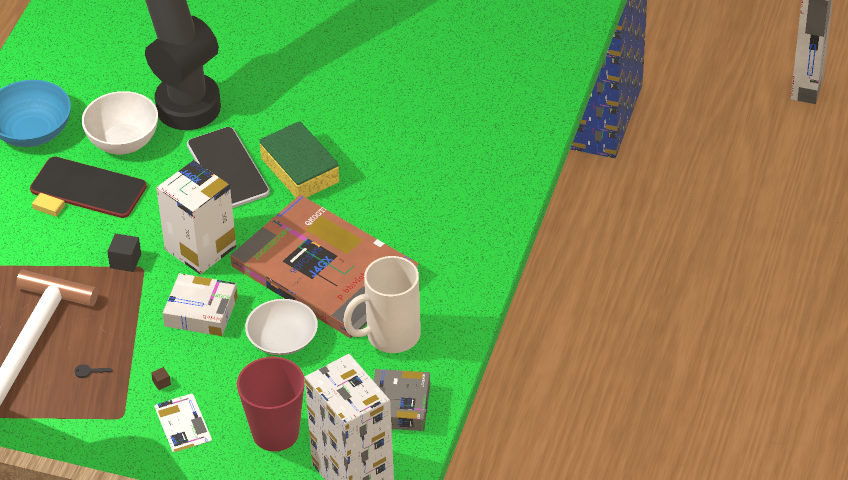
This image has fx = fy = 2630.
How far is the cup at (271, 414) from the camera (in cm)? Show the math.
True span ≈ 12.1 cm
Endpoints: (271, 357), (271, 450)
Span in the image = 450 - 357 = 93 px
Depth = focal length × true span / span in the image = 2630 × 12.1 / 93 = 342.2 cm
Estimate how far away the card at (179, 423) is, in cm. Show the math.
True span ≈ 5.4 cm
Endpoints: (164, 430), (201, 415)
Span in the image = √((201 - 164)² + (430 - 415)²) = 40 px
Depth = focal length × true span / span in the image = 2630 × 5.4 / 40 = 355.1 cm
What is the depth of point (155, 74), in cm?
378.3
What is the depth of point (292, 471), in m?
3.40
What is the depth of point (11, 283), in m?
3.63
